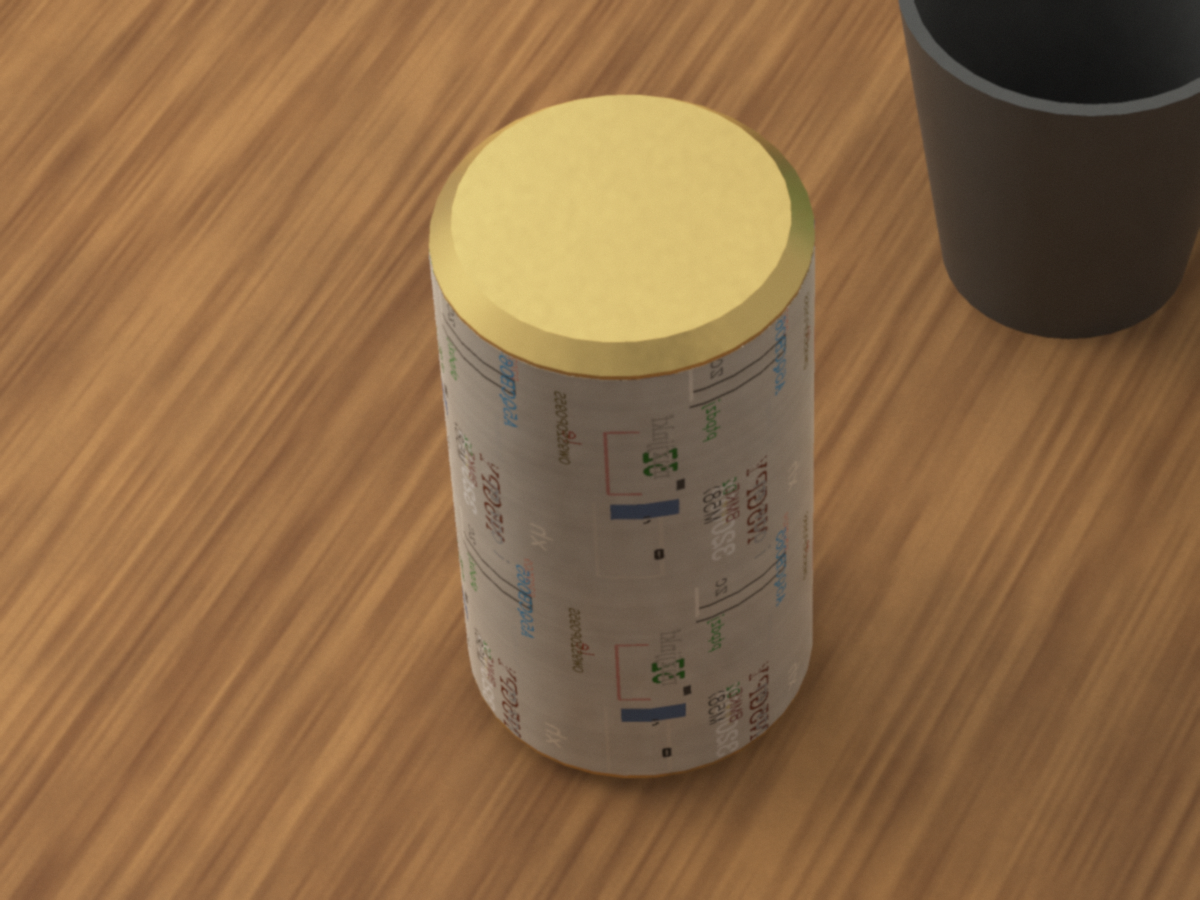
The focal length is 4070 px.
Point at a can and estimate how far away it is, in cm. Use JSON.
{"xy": [630, 429], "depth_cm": 68.4}
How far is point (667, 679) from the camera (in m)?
0.738
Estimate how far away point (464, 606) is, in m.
0.769
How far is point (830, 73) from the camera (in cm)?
88.5
